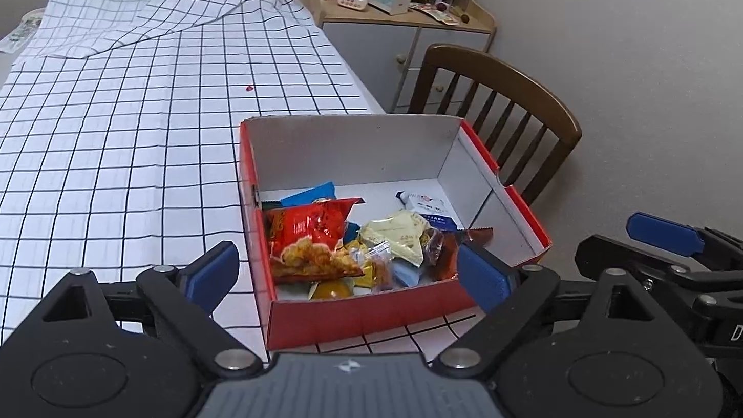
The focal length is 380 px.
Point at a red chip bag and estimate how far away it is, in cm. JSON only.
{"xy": [305, 234], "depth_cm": 33.6}
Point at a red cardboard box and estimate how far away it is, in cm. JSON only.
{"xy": [373, 156], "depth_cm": 48.0}
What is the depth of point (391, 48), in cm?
101.1
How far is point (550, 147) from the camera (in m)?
0.889
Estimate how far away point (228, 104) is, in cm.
57.9
